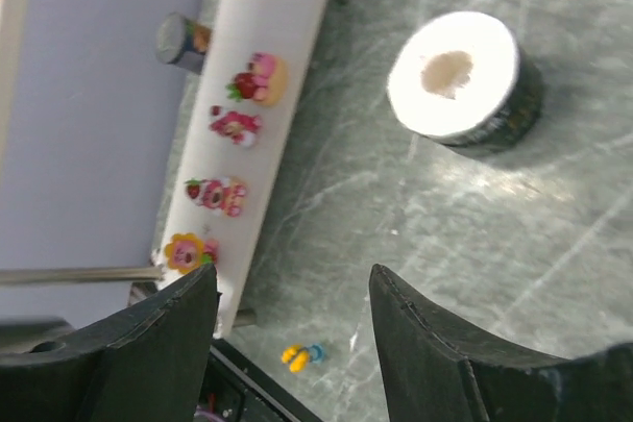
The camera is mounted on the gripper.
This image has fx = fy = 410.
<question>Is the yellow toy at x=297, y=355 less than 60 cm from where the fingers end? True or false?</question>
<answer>True</answer>
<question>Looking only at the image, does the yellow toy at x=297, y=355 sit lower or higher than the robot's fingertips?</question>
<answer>Lower</answer>
